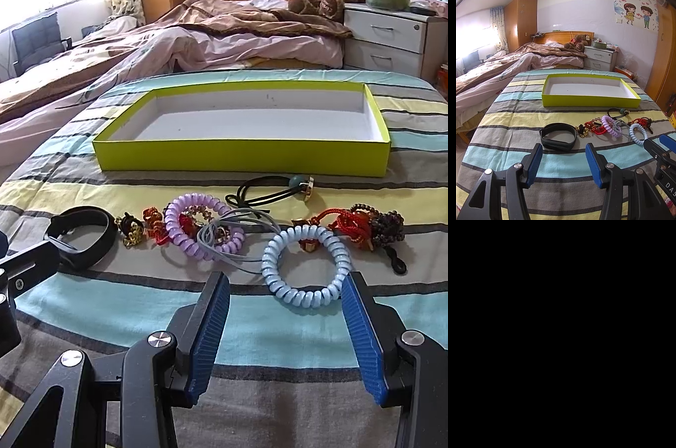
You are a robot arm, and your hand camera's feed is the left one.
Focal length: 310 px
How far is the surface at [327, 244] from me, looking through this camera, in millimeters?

177 millimeters

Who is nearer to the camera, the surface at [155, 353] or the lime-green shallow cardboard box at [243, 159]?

the surface at [155, 353]

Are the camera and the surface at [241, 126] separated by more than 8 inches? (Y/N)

Y

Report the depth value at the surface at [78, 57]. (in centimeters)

139.6 centimeters

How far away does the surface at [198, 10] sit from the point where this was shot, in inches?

68.2 inches

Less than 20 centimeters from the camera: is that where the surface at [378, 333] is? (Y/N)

Y

